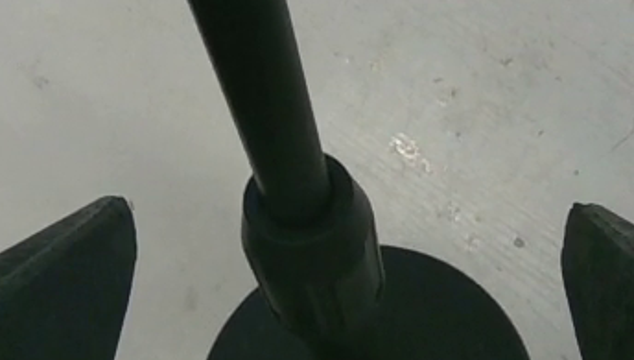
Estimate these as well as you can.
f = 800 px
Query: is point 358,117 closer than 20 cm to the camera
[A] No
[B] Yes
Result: A
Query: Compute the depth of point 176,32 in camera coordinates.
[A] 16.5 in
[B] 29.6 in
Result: A
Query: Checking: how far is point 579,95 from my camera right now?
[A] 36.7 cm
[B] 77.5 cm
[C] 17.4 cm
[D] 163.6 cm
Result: A
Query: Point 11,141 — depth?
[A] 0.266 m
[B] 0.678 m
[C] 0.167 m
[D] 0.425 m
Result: D
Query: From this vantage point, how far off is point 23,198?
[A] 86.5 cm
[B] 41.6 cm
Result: B
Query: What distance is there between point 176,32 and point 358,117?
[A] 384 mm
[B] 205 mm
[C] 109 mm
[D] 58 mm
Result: C
